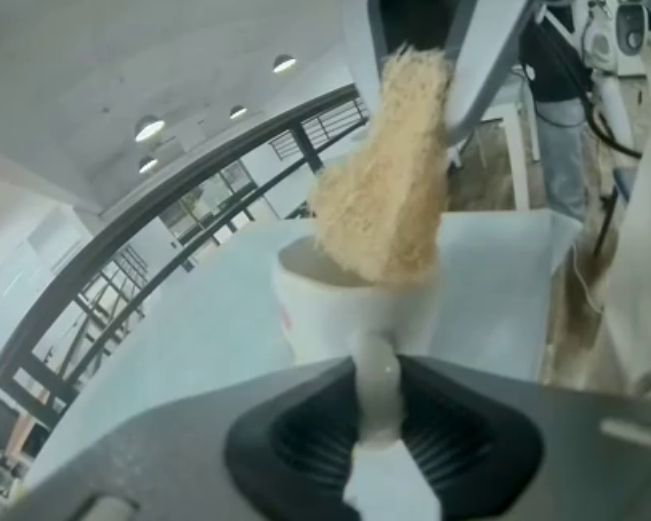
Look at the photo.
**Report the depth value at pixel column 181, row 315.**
Roughly 48.7 centimetres from the viewpoint.

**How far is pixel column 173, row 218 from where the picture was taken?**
Close to 573.4 centimetres.

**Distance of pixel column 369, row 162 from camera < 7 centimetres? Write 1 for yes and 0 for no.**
0

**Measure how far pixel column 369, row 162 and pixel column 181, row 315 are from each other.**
It comes to 53.6 centimetres.

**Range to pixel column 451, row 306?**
18.4 centimetres.

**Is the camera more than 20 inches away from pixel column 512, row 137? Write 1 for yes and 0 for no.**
1

